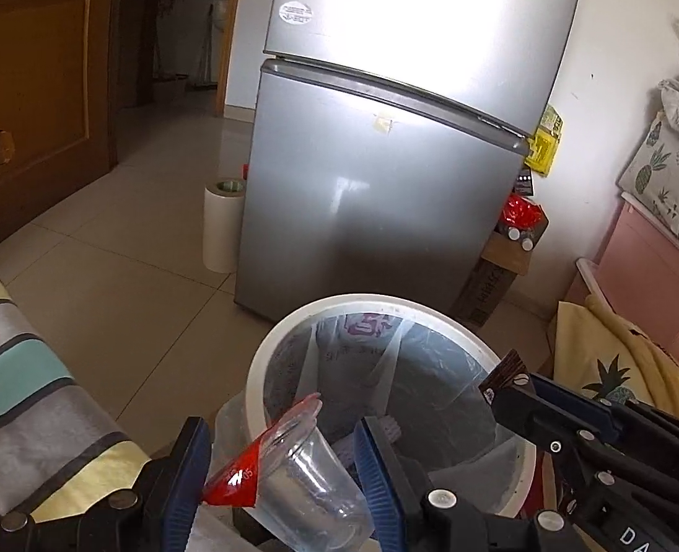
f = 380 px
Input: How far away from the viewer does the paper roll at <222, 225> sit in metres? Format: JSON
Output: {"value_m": 0.969}
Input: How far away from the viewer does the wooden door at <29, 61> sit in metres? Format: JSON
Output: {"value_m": 0.785}
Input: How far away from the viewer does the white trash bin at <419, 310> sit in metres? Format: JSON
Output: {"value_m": 0.367}
